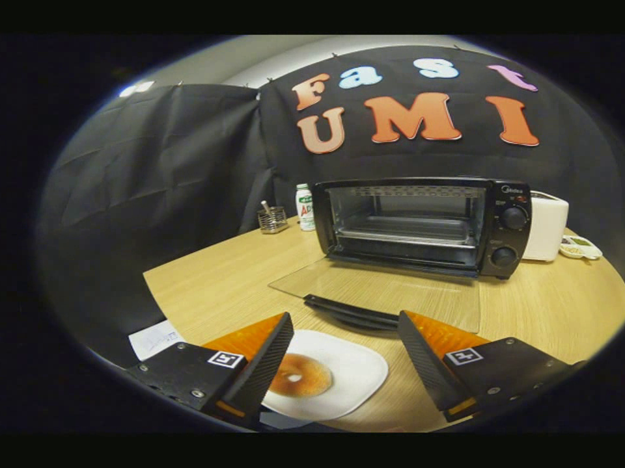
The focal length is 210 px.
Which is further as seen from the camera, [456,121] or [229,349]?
[456,121]

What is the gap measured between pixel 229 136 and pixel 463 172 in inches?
45.41

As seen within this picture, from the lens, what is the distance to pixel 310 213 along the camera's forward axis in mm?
673

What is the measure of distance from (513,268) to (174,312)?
0.58 meters

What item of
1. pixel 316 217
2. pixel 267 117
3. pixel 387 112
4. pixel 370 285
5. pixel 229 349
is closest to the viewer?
pixel 229 349

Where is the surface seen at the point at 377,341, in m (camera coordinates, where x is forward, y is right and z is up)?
(0.187, 0.064, -0.129)

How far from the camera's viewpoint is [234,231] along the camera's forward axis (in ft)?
3.74

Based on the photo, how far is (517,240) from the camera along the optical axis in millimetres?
177

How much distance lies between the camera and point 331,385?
14.2 cm

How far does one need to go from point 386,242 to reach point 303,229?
1.306 feet

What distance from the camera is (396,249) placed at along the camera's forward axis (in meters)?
0.32

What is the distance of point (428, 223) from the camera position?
1.200ft

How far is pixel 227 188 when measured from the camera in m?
1.06

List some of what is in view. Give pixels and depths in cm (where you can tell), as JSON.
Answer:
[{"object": "small white bottle", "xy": [305, 207], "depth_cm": 65.9}, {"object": "wooden table", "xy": [216, 286], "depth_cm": 39.0}, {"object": "black toaster oven", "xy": [424, 225], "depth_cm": 36.3}, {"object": "brown ring-shaped doughnut", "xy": [303, 377]}, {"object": "paper sheet", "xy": [154, 338]}, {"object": "wire holder", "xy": [272, 220]}]

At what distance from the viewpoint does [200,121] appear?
86.2 centimetres

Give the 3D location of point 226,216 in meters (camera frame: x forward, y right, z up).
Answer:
(1.084, -0.469, 0.109)

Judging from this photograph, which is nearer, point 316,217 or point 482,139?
point 316,217

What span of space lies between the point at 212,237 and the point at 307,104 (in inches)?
36.88
